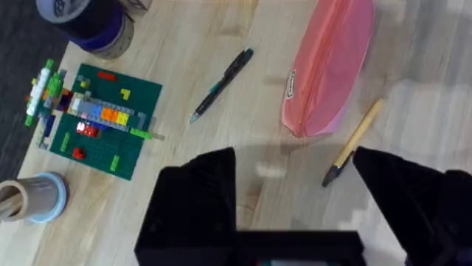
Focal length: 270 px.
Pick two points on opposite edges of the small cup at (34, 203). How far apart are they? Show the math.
Actual span ≈ 7.8 cm
Edge pixels: (34, 175), (34, 222)
Span in pixels = 222 - 175 = 47 px
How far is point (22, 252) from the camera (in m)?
0.443
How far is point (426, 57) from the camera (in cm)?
37.4
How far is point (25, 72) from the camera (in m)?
1.538
